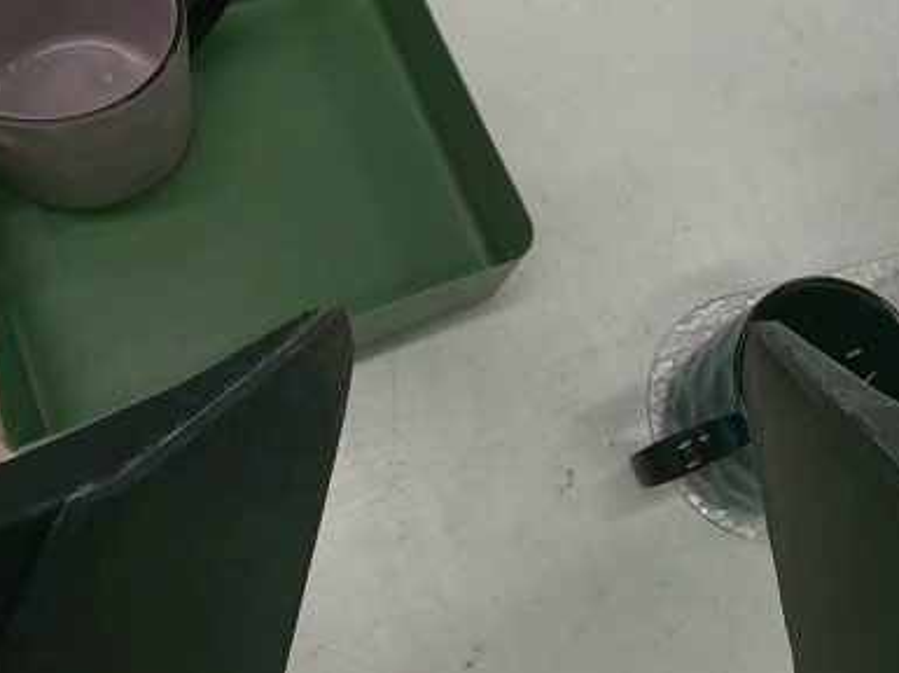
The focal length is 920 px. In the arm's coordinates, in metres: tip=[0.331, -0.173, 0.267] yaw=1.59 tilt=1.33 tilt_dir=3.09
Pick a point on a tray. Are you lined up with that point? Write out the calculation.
Tray: pixel (342, 181)
Going straight down, the gripper lands at: (379, 525)
Offset right in the image ≈ -0.032 m
Offset up in the image ≈ 0.147 m
Image right, in the arm's axes = (cos(yaw), sin(yaw)) = (cos(1.59), sin(1.59)) = (-0.019, 1.000)
Image up, in the arm's axes = (-sin(yaw), cos(yaw)) = (-1.000, -0.019)
Move = offset right · image right + offset up · image up = -0.032 · (-0.019, 1.000) + 0.147 · (-1.000, -0.019) = (-0.146, -0.035) m
Goal = tip + move = (0.331, -0.173) + (-0.146, -0.035) = (0.185, -0.208) m
Distance to move = √((-0.146)² + (-0.035)²) = 0.150 m
Lined up (within 0.02 m)? 0.150 ≥ 0.02, so no
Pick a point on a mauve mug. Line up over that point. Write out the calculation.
Mauve mug: pixel (47, 29)
Going straight down, the gripper lands at: (379, 525)
Offset right in the image ≈ -0.159 m
Offset up in the image ≈ 0.185 m
Image right, in the arm's axes = (cos(yaw), sin(yaw)) = (cos(1.59), sin(1.59)) = (-0.019, 1.000)
Image up, in the arm's axes = (-sin(yaw), cos(yaw)) = (-1.000, -0.019)
Move = offset right · image right + offset up · image up = -0.159 · (-0.019, 1.000) + 0.185 · (-1.000, -0.019) = (-0.182, -0.163) m
Goal = tip + move = (0.331, -0.173) + (-0.182, -0.163) = (0.149, -0.336) m
Distance to move = √((-0.182)² + (-0.163)²) = 0.244 m
Already lined up (within 0.02 m)? 0.244 ≥ 0.02, so no
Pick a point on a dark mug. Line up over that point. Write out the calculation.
Dark mug: pixel (841, 316)
Going straight down, the gripper lands at: (379, 525)
Offset right in the image ≈ 0.173 m
Offset up in the image ≈ 0.084 m
Image right, in the arm's axes = (cos(yaw), sin(yaw)) = (cos(1.59), sin(1.59)) = (-0.019, 1.000)
Image up, in the arm's axes = (-sin(yaw), cos(yaw)) = (-1.000, -0.019)
Move = offset right · image right + offset up · image up = 0.173 · (-0.019, 1.000) + 0.084 · (-1.000, -0.019) = (-0.087, 0.171) m
Goal = tip + move = (0.331, -0.173) + (-0.087, 0.171) = (0.244, -0.002) m
Distance to move = √((-0.087)² + 0.171²) = 0.192 m
Already lined up (within 0.02 m)? 0.192 ≥ 0.02, so no
